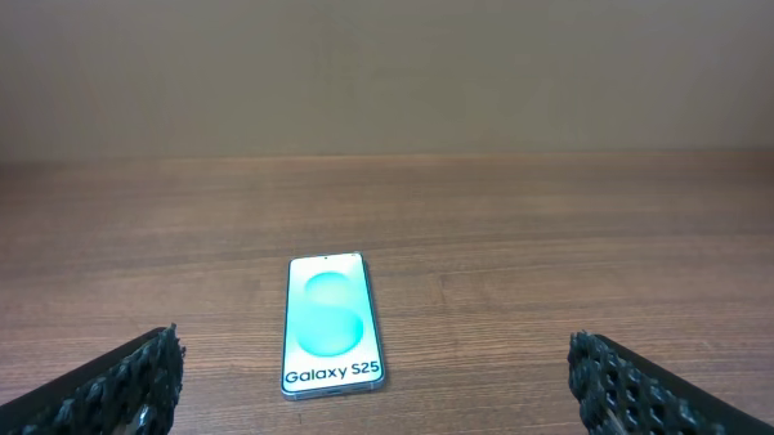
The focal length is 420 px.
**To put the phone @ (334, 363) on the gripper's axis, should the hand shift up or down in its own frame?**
down

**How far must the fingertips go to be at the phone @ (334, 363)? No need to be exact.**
210 mm

